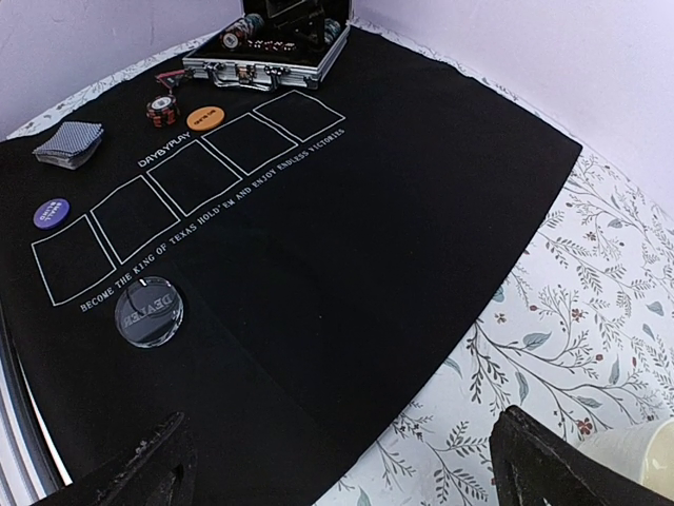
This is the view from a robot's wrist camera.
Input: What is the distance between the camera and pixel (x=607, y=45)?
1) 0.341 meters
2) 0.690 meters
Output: 1
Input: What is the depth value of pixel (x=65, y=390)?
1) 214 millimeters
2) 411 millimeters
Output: 1
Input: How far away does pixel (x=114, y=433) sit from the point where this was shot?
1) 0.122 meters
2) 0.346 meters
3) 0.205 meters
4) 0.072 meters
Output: 3
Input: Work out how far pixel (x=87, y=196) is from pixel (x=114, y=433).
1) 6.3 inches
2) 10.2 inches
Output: 2
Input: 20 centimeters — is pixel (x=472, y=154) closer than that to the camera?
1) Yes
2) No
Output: 2
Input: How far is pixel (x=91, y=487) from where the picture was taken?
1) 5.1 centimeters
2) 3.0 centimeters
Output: 1
